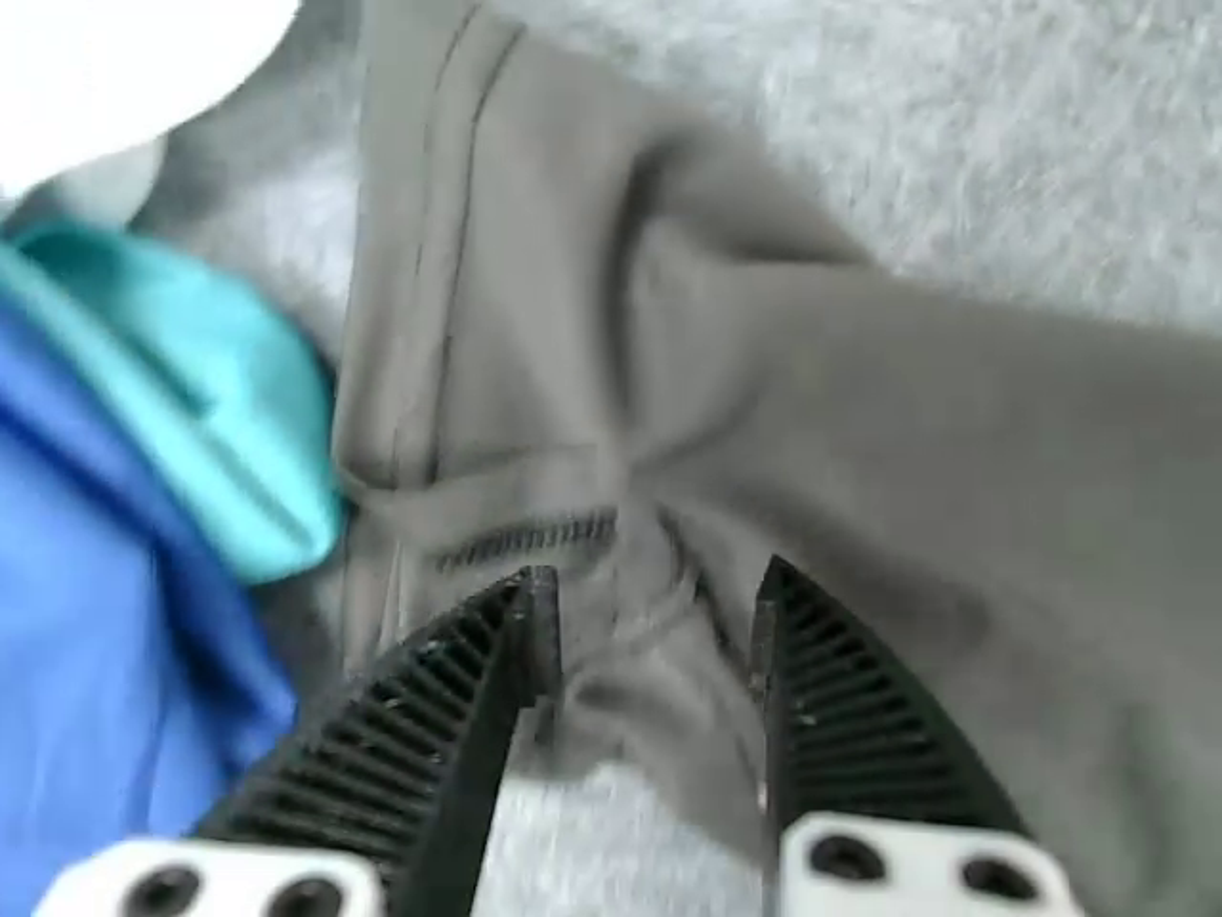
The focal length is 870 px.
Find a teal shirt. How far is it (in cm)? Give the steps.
Position in the image: (199, 413)
Edges: (76, 221), (338, 536)
Size in pixels = sqrt((338 - 76)**2 + (536 - 221)**2) = 410 px
Real size ~ 6.3 cm
Distance = focal length * real size / size in pixels = 870 * 6.3 / 410 = 13.4 cm
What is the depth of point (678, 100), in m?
0.14
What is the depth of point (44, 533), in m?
0.12
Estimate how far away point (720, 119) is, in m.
0.14
